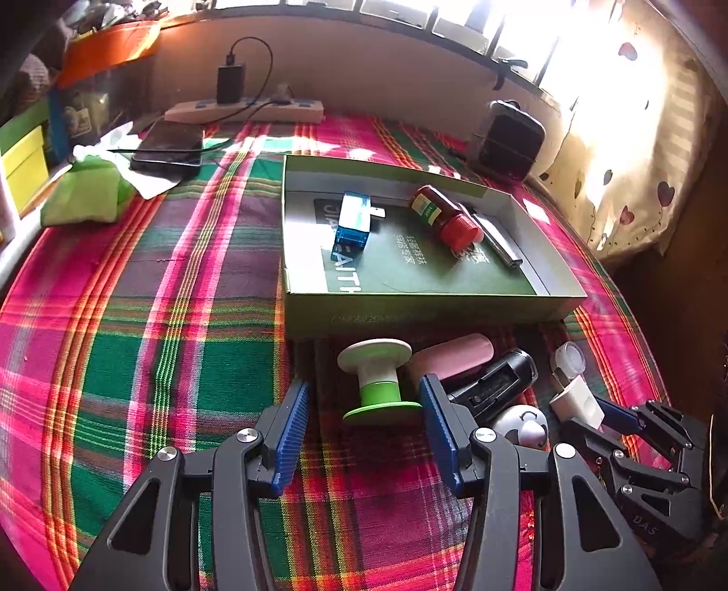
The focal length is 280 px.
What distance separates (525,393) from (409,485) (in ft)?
0.33

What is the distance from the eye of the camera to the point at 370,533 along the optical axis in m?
0.09

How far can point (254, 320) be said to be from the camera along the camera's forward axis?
0.14 meters

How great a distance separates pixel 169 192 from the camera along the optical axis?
190mm

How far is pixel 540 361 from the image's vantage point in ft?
0.58

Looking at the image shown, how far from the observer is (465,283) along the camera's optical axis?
201 mm

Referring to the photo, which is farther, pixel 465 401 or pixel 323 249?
pixel 323 249

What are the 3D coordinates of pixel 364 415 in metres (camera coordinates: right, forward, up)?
(0.001, 0.109, -0.044)

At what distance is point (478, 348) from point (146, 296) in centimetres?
19.3

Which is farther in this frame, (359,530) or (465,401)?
(465,401)

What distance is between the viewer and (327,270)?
172 mm

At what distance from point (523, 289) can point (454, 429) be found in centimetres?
18.9

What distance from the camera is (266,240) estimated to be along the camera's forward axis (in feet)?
0.59

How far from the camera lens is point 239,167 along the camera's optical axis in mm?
229

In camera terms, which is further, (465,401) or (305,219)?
(305,219)

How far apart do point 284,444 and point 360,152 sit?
332mm

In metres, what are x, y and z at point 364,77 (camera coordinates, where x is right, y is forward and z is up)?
(0.002, 0.399, 0.439)

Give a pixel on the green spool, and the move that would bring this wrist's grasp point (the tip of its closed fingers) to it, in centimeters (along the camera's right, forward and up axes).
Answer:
(380, 382), offset (0.7, -1.5, 0.4)
